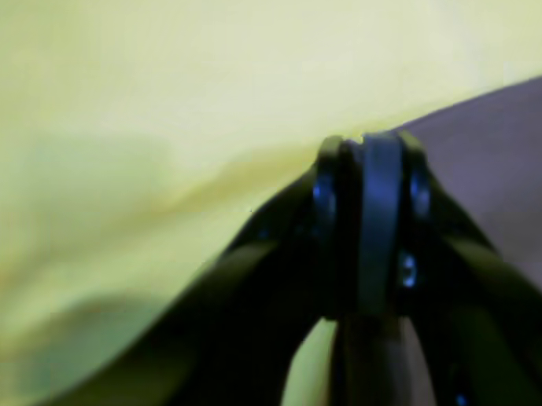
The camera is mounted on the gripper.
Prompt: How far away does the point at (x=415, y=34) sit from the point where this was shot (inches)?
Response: Approximately 8.1in.

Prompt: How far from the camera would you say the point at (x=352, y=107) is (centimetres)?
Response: Approximately 19.2cm.

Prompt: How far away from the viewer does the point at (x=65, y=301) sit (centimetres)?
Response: Approximately 17.0cm.

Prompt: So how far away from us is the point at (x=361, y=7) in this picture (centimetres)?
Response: Approximately 20.4cm.

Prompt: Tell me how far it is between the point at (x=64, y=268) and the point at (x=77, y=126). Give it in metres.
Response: Approximately 0.054m.

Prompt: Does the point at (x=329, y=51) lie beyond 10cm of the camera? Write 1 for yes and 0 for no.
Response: 1

